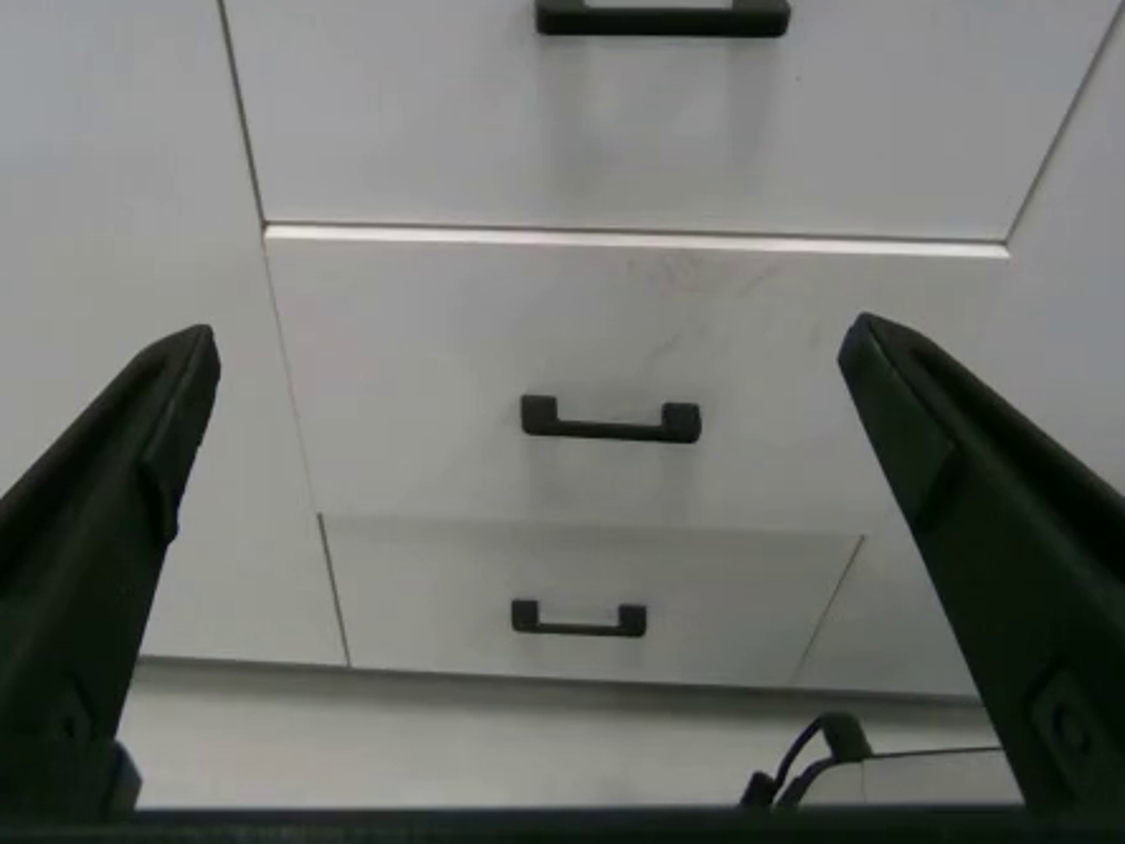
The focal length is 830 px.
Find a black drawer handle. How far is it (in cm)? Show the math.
Pixel: (758, 16)
Opposite edges: (535, 15), (789, 15)
Span in the image = 789 − 535 = 254 px
Real span ≈ 10.0 cm
Depth = focal length × real span / span in the image = 830 × 10.0 / 254 = 32.7 cm
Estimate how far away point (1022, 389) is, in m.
0.470
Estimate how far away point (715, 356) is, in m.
0.452
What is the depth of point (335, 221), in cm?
41.3
